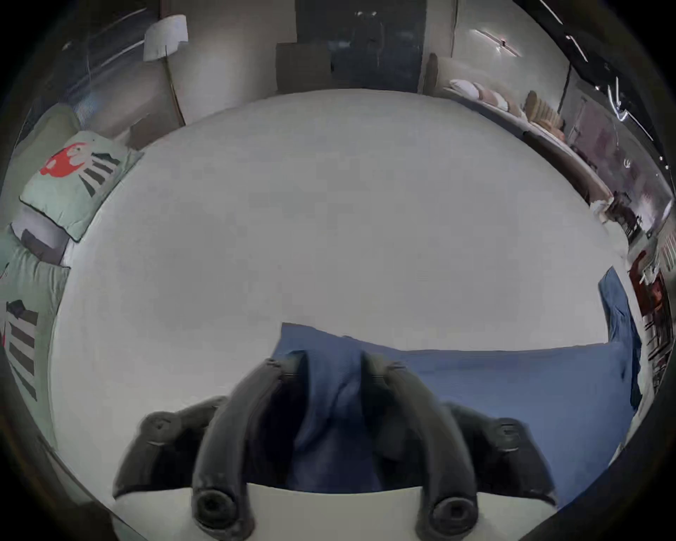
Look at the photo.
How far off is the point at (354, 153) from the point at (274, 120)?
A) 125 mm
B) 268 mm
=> B
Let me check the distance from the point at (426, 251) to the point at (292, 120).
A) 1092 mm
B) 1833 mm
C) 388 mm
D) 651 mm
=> C
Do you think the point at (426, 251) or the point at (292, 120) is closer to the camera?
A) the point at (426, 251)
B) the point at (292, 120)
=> A
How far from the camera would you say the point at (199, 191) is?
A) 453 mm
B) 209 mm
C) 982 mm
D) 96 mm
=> B
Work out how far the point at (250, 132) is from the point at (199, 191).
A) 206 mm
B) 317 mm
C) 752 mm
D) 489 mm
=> A
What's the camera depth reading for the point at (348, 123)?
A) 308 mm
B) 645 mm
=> A
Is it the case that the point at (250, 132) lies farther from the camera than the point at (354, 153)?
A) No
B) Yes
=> B
